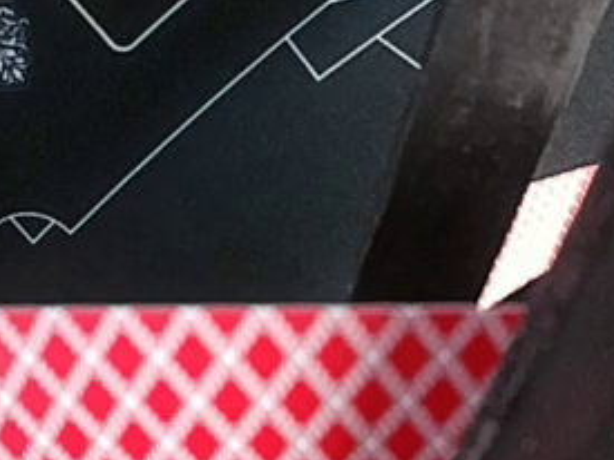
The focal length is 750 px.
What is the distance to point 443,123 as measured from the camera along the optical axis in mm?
64

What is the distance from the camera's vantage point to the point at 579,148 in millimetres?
166

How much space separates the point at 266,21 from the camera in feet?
0.52

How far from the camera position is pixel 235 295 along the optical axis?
171 millimetres

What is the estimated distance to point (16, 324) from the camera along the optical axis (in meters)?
0.05

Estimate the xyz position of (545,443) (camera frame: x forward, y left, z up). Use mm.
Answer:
(33, -11, -10)

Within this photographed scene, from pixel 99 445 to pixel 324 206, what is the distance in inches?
4.86

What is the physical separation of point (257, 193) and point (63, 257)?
0.156 feet

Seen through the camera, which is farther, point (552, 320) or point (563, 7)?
point (563, 7)

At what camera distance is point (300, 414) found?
0.05 metres

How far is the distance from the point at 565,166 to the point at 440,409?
5.27 inches

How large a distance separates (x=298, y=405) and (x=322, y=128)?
0.401ft

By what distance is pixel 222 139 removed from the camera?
0.16 meters

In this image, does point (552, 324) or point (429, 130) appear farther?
point (429, 130)

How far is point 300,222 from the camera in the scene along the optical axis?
0.17 metres

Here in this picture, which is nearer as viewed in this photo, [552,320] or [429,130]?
[552,320]

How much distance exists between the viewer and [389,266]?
0.07 metres

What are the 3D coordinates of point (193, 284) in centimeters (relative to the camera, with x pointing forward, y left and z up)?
(17.0, 2.6, -1.2)

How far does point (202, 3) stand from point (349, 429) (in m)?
0.13

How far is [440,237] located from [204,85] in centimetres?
10.6

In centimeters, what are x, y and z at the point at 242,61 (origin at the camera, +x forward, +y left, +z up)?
(16.1, 1.4, 3.7)
